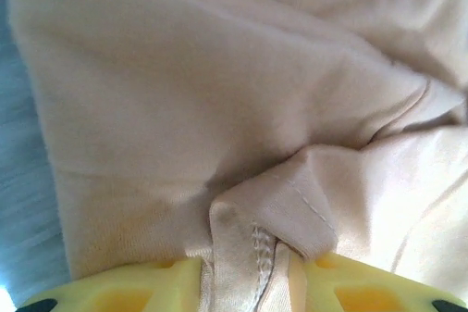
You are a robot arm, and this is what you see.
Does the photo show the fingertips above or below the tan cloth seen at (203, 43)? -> below
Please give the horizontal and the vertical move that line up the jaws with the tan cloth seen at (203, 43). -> left 8 millimetres, up 56 millimetres
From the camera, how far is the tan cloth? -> about 71 millimetres
